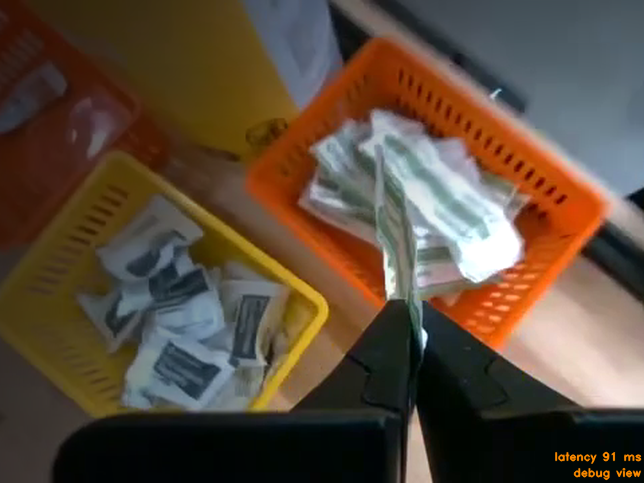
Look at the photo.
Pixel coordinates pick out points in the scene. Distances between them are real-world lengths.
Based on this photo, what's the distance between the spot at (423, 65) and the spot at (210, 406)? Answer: about 8.5 inches
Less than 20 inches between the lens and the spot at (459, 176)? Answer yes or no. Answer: yes
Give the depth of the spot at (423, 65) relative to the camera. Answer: about 8.8 inches
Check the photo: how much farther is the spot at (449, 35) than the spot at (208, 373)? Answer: about 36.9 inches
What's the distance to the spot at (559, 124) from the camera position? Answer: about 42.4 inches
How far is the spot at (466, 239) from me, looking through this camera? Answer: about 8.4 inches
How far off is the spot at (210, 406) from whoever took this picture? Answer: about 9.5 inches
